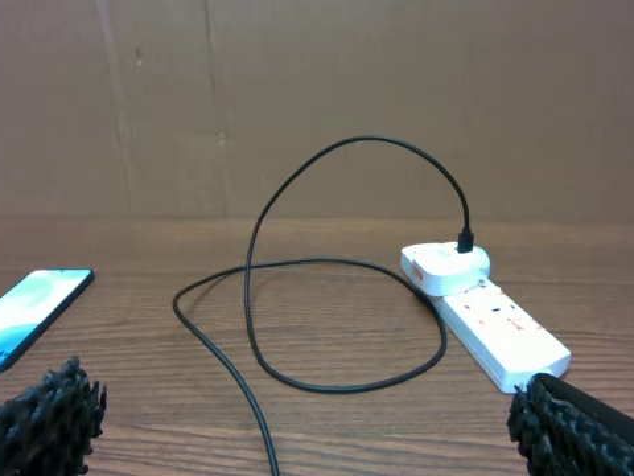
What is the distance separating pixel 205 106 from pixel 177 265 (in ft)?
0.723

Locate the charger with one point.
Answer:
(361, 138)

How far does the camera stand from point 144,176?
628 mm

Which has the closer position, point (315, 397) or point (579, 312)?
point (315, 397)

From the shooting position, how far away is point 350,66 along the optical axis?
0.545 metres

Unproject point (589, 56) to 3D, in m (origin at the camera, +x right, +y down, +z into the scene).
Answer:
(0.334, -0.222, 0.518)

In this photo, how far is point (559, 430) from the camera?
83 mm

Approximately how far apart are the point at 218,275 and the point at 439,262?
24.1cm

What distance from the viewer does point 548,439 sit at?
0.086 meters

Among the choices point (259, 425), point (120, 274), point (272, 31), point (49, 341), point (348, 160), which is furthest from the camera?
point (348, 160)

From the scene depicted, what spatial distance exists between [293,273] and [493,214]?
312 millimetres

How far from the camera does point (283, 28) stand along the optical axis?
1.748 feet

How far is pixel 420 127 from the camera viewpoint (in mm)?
570

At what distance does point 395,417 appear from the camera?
1.010 ft

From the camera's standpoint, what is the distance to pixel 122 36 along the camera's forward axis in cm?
55.0

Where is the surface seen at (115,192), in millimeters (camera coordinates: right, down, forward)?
(-302, -69, 642)

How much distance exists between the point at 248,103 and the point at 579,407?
1.826 ft

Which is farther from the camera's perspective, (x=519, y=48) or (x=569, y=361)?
(x=519, y=48)
